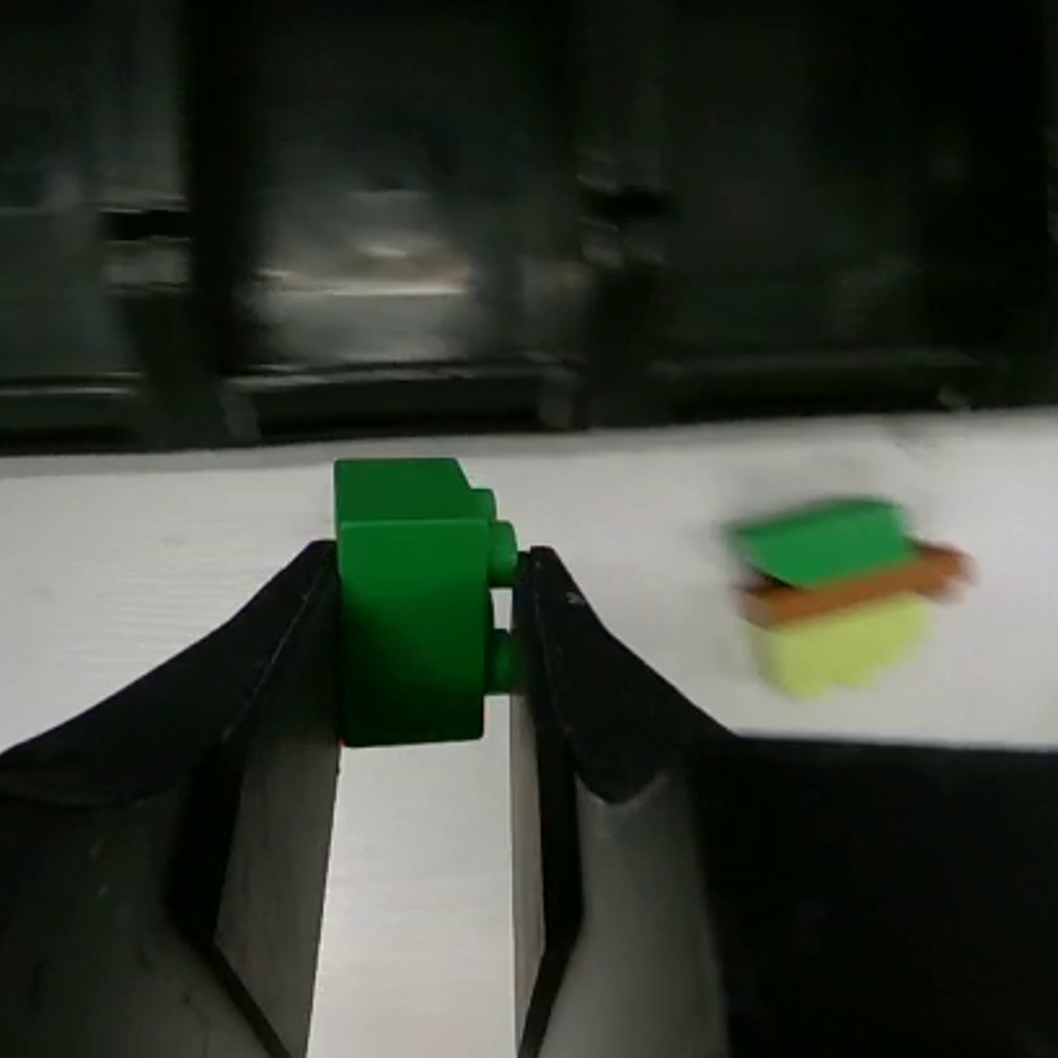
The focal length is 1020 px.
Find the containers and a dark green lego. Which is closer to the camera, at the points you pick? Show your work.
Containers: pixel (417, 128), depth ≈ 32.5 cm
Dark green lego: pixel (412, 601), depth ≈ 12.9 cm
Depths: 12.9 < 32.5
Closer: dark green lego
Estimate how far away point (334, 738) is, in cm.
12.9
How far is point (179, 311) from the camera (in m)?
0.257
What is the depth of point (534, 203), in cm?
32.4
